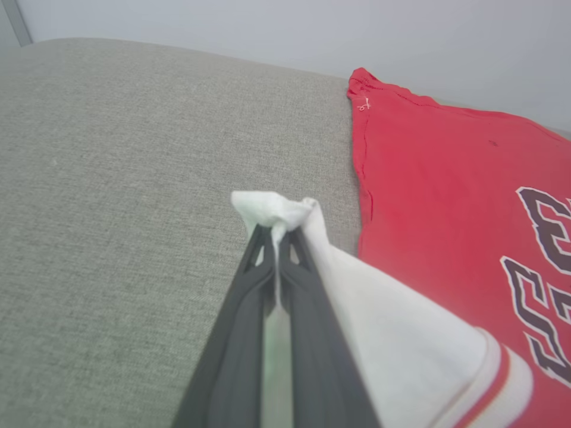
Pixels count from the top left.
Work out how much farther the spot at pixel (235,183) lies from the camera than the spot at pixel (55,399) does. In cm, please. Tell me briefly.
Around 7.6 cm deeper.

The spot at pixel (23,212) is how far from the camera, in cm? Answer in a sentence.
I'd estimate 15.7 cm.

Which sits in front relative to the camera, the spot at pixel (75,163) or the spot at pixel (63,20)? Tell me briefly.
The spot at pixel (75,163), by the look of it.

